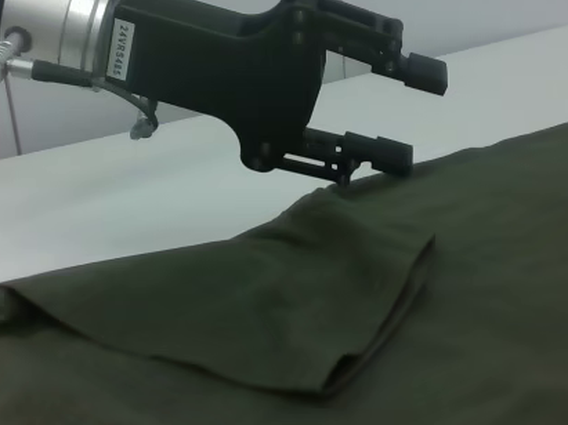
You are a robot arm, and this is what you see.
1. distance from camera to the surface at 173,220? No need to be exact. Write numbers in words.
five hundred eighty-one millimetres
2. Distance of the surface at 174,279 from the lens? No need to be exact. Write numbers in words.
four hundred sixty-one millimetres
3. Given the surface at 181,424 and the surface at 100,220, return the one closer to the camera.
the surface at 181,424
